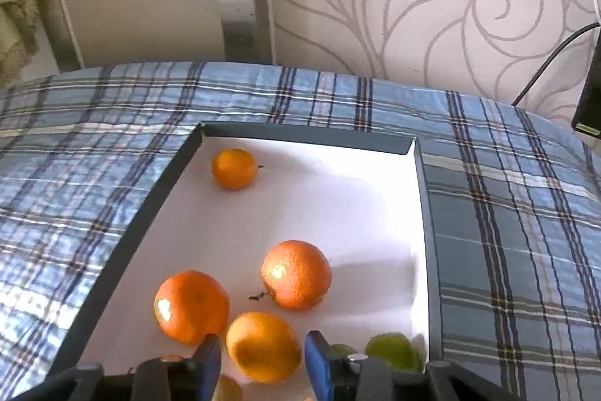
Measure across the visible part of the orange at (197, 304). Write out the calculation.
Actual span ≈ 3.8 cm
Edges: (158, 322), (225, 292)
Apparent span = sqrt((225 - 158)^2 + (322 - 292)^2) = 73 px
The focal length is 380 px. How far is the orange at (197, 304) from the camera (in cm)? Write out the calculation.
Distance from the camera = focal length * actual span / apparent span = 380 * 3.8 / 73 = 19.8 cm
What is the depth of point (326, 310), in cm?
21.7
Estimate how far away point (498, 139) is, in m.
0.321
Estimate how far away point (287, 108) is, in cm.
37.9
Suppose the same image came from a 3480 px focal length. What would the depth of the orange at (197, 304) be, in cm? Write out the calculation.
Distance from the camera = focal length * actual span / apparent span = 3480 * 3.8 / 73 = 181.2 cm
